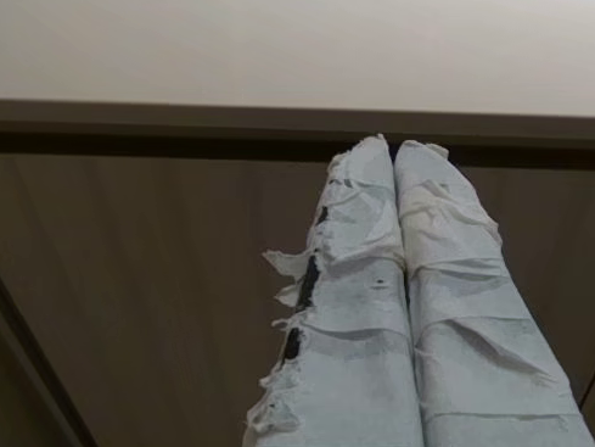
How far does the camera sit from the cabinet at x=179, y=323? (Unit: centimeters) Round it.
56 cm.
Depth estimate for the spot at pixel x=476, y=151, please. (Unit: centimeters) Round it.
42 cm.
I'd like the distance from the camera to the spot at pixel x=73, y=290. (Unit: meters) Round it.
0.54 m.
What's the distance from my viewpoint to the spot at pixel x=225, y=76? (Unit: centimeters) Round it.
42 cm.
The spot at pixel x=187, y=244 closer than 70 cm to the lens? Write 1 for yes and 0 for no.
1
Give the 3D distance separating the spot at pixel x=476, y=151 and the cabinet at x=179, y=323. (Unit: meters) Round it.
0.25 m.
